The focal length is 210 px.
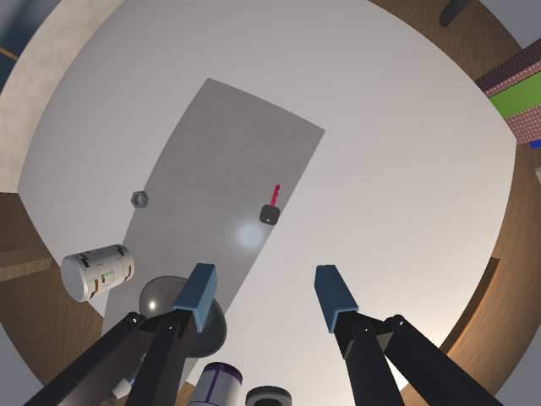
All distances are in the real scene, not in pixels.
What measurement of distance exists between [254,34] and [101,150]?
0.360 meters

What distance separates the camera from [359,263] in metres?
0.297

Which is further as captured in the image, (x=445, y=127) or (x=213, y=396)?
(x=445, y=127)

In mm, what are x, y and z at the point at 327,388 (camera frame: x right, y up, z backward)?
(111, -360, -295)

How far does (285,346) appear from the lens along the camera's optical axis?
0.298 meters

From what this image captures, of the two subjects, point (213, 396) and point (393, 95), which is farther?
point (393, 95)

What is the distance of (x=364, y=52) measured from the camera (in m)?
0.301

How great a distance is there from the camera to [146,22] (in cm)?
31.4

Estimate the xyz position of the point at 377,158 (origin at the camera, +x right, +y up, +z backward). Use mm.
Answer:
(166, 69, -298)

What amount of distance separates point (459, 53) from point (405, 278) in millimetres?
2052

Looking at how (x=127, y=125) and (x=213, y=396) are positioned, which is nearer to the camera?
(x=213, y=396)

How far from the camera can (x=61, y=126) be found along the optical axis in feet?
1.039

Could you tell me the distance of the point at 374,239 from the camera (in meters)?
0.297

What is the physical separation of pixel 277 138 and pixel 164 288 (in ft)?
0.954

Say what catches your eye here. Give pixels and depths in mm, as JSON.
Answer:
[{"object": "nut", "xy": [136, 200], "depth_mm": 301}, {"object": "can", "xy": [96, 271], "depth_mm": 211}, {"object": "bowl", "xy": [161, 303], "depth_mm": 295}, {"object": "key", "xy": [270, 210], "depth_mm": 297}]

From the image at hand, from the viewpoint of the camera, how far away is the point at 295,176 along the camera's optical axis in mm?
300

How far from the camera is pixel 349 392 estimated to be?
29.3cm

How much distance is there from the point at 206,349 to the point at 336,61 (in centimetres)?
52.3
